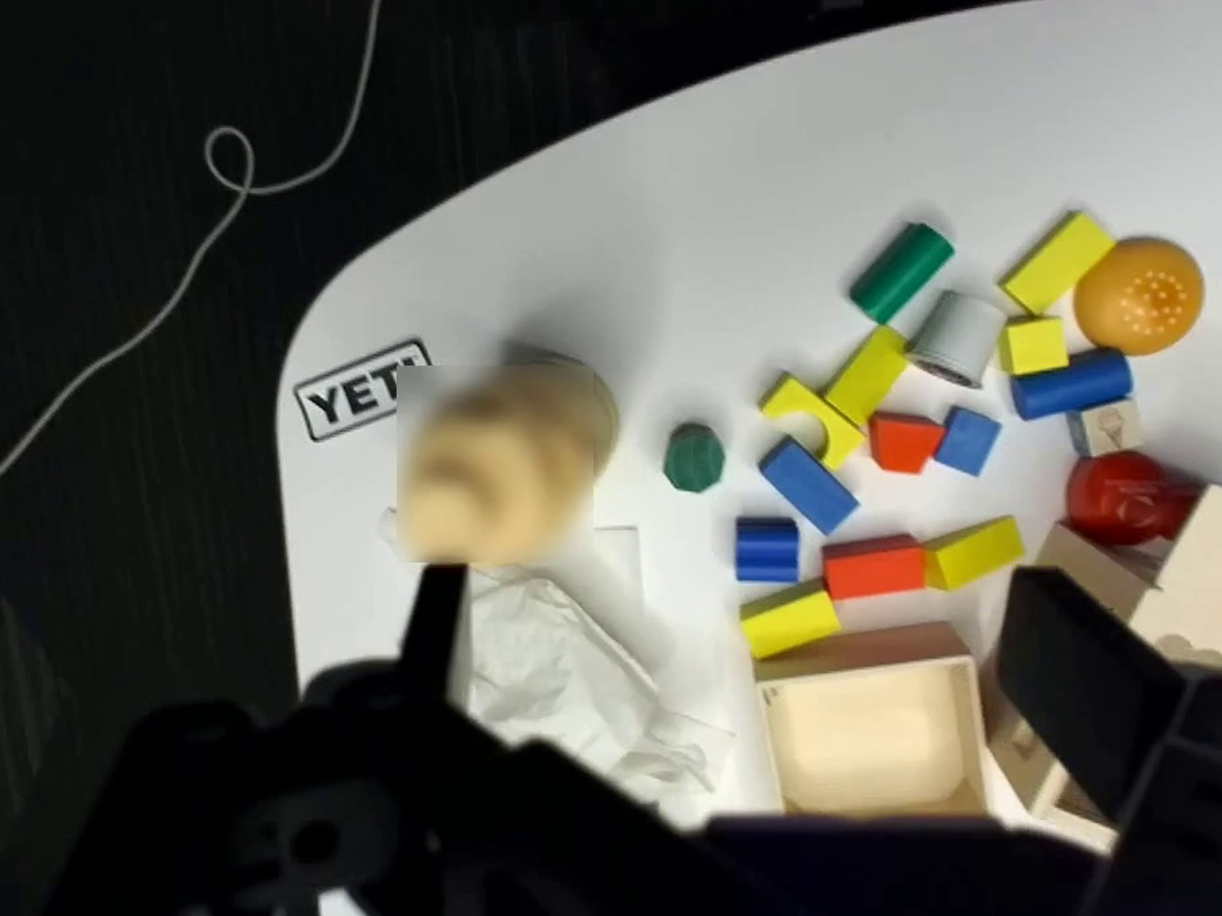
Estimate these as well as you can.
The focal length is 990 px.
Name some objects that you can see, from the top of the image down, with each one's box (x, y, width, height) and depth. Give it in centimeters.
- yellow block: [1002, 212, 113, 102], 59.0 cm
- green cylinder block: [850, 223, 104, 102], 59.5 cm
- yellow block: [999, 317, 69, 59], 59.0 cm
- yellow block: [824, 325, 84, 101], 62.1 cm
- blue block: [1012, 348, 121, 73], 58.6 cm
- beige cylindrical object: [397, 360, 221, 205], 47.2 cm
- yellow block: [761, 375, 104, 94], 62.2 cm
- blue block: [933, 407, 68, 69], 61.5 cm
- red block: [869, 413, 75, 62], 61.6 cm
- blue block: [761, 437, 98, 97], 62.9 cm
- red toy: [1067, 452, 135, 94], 57.7 cm
- blue block: [735, 518, 65, 66], 63.7 cm
- red block: [823, 536, 102, 64], 63.1 cm
- white crumpled tissue: [468, 571, 266, 255], 64.5 cm
- yellow block: [740, 579, 102, 81], 64.7 cm
- wooden shape sorter box: [754, 623, 233, 195], 66.8 cm

